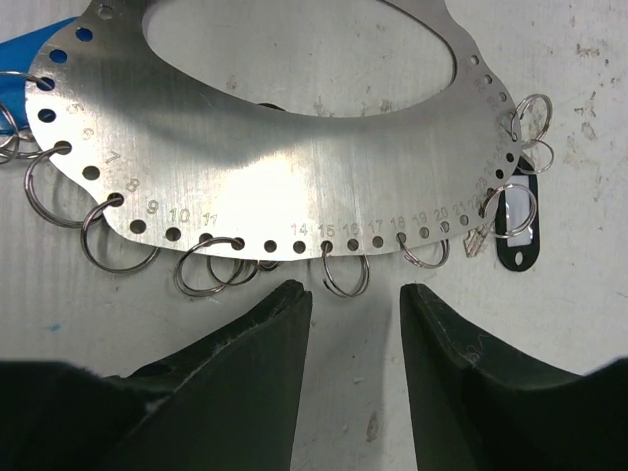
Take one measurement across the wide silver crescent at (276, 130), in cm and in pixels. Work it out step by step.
True size ≈ 16.9 cm
Edge pixels: (32, 130), (506, 130)
Size in the image = 506 - 32 = 474 px
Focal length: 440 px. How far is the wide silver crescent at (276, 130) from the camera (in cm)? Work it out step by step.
Depth = focal length * true size / size in the image = 440 * 16.9 / 474 = 15.7 cm
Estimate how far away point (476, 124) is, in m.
0.182
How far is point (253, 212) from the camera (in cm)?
14.4
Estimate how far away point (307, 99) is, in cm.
15.5
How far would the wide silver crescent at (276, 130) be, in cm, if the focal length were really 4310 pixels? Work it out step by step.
Depth = focal length * true size / size in the image = 4310 * 16.9 / 474 = 153.7 cm
